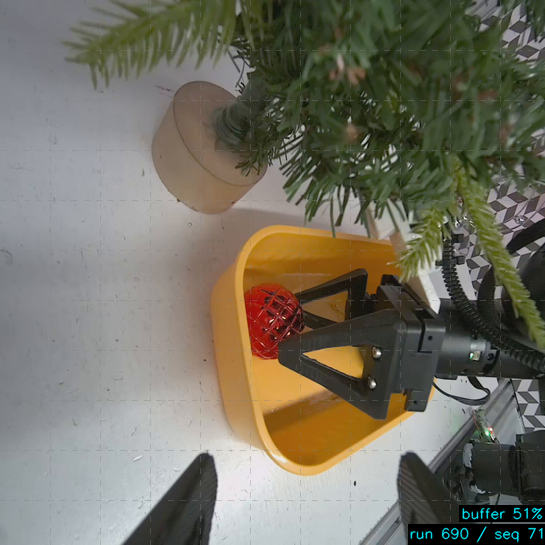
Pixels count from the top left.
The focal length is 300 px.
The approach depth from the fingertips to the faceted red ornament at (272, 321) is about 12.9 cm.
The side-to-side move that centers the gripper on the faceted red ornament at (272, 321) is 0.9 cm left.
